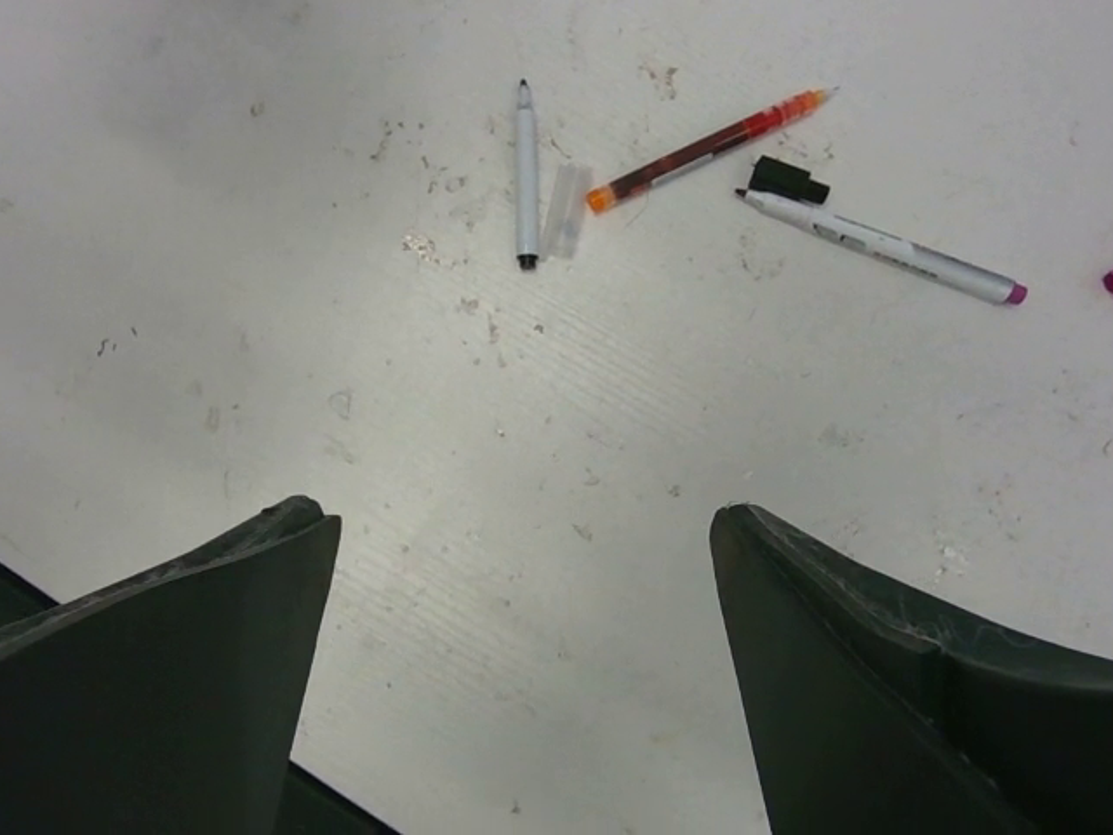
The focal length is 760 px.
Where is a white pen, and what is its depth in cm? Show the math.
Pixel: (933, 265)
Edge pixels: (738, 191), (1023, 299)
Size in pixels = √((1023 - 738)² + (299 - 191)²) = 305 px
True size ≈ 13.2 cm
Distance from the camera = focal length × true size / size in pixels = 760 × 13.2 / 305 = 32.9 cm
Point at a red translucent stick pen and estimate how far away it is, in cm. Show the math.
Pixel: (804, 103)
Edge pixels: (588, 205), (831, 90)
Size in pixels = √((831 - 588)² + (205 - 90)²) = 269 px
True size ≈ 12.1 cm
Distance from the camera = focal length × true size / size in pixels = 760 × 12.1 / 269 = 34.2 cm
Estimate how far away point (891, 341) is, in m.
0.34
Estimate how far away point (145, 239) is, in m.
0.35
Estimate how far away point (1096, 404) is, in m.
0.33
